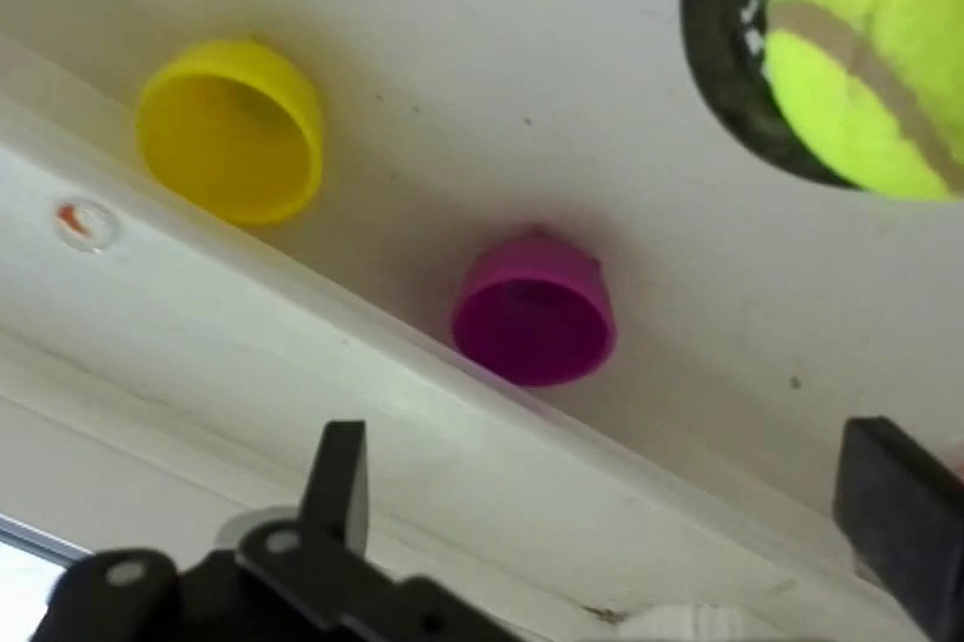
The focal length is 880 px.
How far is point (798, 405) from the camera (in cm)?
37.9
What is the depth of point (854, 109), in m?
0.144
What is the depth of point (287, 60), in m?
0.289
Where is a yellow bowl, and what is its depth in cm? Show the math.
Location: (231, 125)
Edge pixels: (137, 131), (322, 131)
Apparent span = 322 - 137 = 185 px
Actual span ~ 6.0 cm
Distance = focal length * actual span / apparent span = 880 * 6.0 / 185 = 28.5 cm
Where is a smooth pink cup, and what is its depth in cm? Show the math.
Location: (536, 329)
Edge pixels: (467, 277), (612, 349)
Apparent span = sqrt((612 - 467)**2 + (349 - 277)**2) = 162 px
Actual span ~ 5.9 cm
Distance = focal length * actual span / apparent span = 880 * 5.9 / 162 = 32.0 cm
